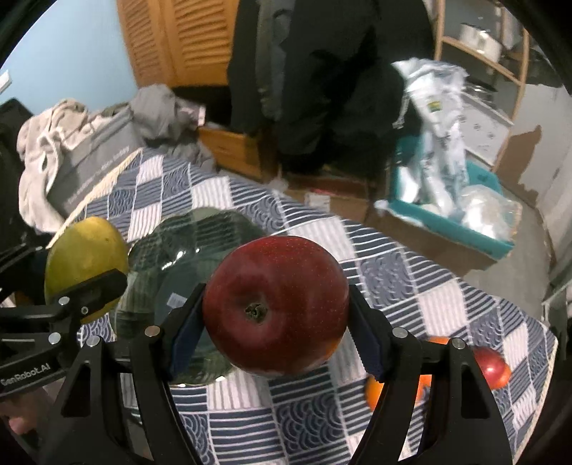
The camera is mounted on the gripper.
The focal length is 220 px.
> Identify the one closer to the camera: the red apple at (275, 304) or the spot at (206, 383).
The red apple at (275, 304)
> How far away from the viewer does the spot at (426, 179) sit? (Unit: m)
Around 0.390 m
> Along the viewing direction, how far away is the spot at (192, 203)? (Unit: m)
Around 0.375 m
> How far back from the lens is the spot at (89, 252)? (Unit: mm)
Around 97 mm
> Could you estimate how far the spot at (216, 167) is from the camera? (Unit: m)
Around 0.946 m
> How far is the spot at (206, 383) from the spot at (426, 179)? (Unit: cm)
Around 53.2 cm
